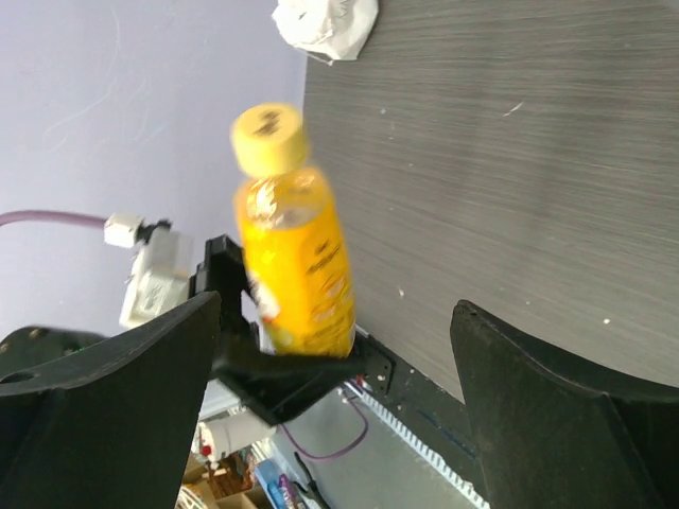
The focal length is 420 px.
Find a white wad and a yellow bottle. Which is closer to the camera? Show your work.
White wad: at (333, 29), depth ~ 56.9 cm
Yellow bottle: at (286, 216), depth ~ 22.2 cm
Compare the depths: 22.2 < 56.9
Answer: yellow bottle
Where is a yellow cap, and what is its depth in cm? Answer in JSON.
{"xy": [270, 140], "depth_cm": 20.3}
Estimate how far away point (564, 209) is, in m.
0.42
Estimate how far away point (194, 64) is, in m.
0.70
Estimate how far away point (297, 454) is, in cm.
93.4
